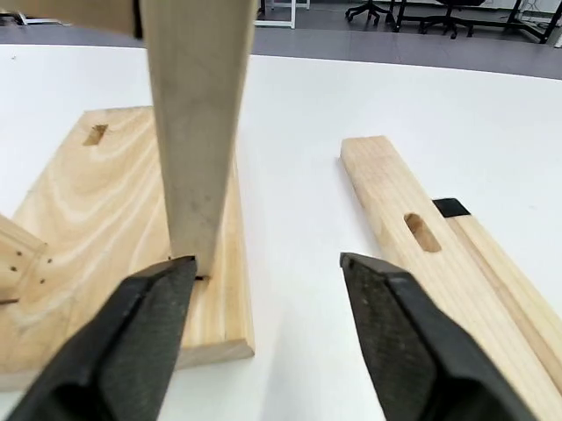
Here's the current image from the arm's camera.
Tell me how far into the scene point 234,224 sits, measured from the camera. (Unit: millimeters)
Close to 160 millimeters.
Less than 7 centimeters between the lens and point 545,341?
No
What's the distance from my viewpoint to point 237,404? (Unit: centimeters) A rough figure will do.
Depth: 12 centimeters.
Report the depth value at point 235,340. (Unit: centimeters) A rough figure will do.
Its depth is about 12 centimeters.
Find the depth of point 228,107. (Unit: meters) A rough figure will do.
It's roughly 0.07 meters from the lens.
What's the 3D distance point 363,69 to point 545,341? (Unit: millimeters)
That's roughly 355 millimeters.
